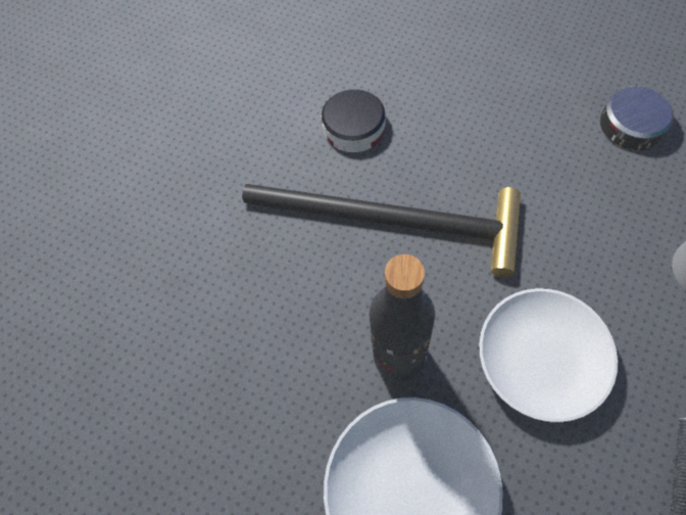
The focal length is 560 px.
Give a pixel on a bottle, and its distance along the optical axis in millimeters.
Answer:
(401, 320), 469 millimeters

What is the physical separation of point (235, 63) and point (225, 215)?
0.840 feet

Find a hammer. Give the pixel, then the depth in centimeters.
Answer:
(407,217), 67.9 centimeters

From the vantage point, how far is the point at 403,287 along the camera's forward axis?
0.418 m

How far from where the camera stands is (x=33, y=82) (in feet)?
2.784

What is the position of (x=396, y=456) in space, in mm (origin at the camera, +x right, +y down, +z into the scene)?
(56, 207, 581)

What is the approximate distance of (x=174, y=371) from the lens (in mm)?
644

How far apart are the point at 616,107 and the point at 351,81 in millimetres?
361

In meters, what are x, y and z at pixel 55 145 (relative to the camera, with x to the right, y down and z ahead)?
(-0.394, -0.154, 0.795)

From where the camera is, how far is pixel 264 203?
712mm

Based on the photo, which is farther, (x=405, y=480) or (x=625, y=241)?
(x=625, y=241)

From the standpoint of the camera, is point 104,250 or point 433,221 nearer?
point 433,221

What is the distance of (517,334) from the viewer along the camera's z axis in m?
0.626

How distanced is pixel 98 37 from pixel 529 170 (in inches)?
26.53

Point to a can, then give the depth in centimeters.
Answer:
(353,121), 73.3 centimeters

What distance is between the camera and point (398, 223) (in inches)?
26.96

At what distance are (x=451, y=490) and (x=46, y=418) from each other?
0.443m

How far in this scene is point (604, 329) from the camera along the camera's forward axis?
0.598 m

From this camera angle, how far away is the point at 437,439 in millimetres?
581
